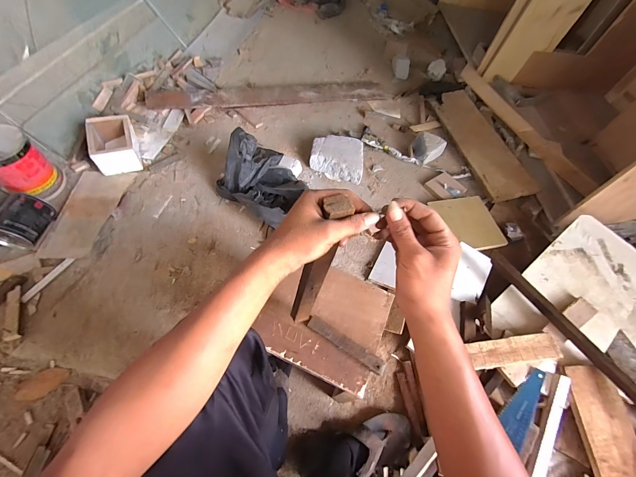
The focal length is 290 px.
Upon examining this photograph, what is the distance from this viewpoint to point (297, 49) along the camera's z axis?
156.1 cm

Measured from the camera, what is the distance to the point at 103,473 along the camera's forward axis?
0.233m

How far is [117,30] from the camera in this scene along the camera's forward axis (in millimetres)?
1207

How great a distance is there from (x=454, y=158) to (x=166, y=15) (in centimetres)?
150.9

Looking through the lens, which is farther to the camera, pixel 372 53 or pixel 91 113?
pixel 372 53

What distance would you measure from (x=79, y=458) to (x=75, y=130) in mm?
1183

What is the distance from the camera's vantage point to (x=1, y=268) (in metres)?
0.785

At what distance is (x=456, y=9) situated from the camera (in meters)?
1.980

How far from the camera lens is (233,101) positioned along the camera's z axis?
48.50 inches

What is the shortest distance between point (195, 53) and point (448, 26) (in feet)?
5.141

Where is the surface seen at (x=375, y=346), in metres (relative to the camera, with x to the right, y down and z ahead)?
(0.117, 0.221, 0.591)

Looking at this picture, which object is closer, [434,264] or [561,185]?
[434,264]

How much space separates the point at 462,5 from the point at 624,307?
7.003 ft

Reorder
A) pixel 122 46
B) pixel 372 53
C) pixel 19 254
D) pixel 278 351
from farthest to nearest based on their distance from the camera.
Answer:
pixel 372 53
pixel 122 46
pixel 19 254
pixel 278 351

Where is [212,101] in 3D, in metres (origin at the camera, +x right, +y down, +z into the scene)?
(-0.441, -0.574, 1.216)

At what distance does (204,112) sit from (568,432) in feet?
5.082

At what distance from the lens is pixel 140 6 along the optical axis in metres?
1.284

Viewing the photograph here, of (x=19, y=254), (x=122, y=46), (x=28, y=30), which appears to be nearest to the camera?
(x=19, y=254)

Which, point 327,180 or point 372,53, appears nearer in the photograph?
point 327,180

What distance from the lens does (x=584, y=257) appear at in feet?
2.891

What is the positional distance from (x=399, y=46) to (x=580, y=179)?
120.0cm

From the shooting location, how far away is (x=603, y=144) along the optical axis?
3.747 feet

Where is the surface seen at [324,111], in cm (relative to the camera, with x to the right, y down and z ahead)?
(2.8, -57.6, 131.7)
